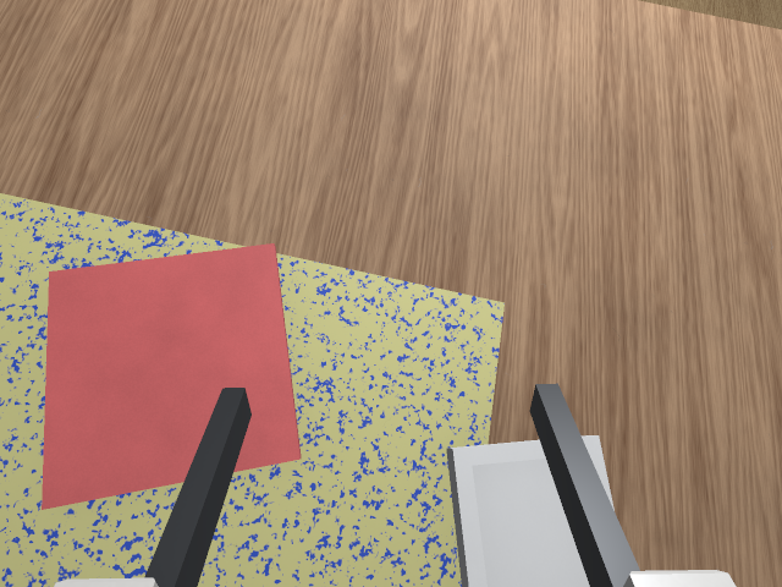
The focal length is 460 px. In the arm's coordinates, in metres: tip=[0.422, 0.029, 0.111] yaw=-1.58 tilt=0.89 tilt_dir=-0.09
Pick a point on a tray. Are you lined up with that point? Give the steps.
Tray: at (515, 516)
Going straight down, the gripper lands at: (369, 416)
Error right in the image ~ 0.063 m
Error up in the image ~ -0.043 m
Image right, in the arm's axes = (cos(yaw), sin(yaw)) = (cos(-1.58), sin(-1.58)) = (-0.009, -1.000)
Image up, in the arm's axes = (-sin(yaw), cos(yaw)) = (1.000, -0.009)
Move = error right * image right + error up * image up = 0.063 * (-0.009, -1.000) + (-0.043) * (1.000, -0.009) = (-0.044, -0.063) m
Target = tip + move = (0.422, 0.029) + (-0.044, -0.063) = (0.378, -0.034) m
Length of the move = sqrt((-0.044)**2 + (-0.063)**2) = 0.077 m
Lined up (within 0.02 m)? 0.077 >= 0.02, so no
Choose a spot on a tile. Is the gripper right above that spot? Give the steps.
Tile: at (161, 369)
Going straight down, the gripper lands at: (369, 416)
Error right in the image ~ -0.092 m
Error up in the image ~ 0.021 m
Image right, in the arm's axes = (cos(yaw), sin(yaw)) = (cos(-1.58), sin(-1.58)) = (-0.009, -1.000)
Image up, in the arm's axes = (-sin(yaw), cos(yaw)) = (1.000, -0.009)
Move = error right * image right + error up * image up = -0.092 * (-0.009, -1.000) + 0.021 * (1.000, -0.009) = (0.022, 0.092) m
Target = tip + move = (0.422, 0.029) + (0.022, 0.092) = (0.444, 0.121) m
Length of the move = sqrt(0.022**2 + 0.092**2) = 0.095 m
Lined up (within 0.02 m)? 0.095 >= 0.02, so no
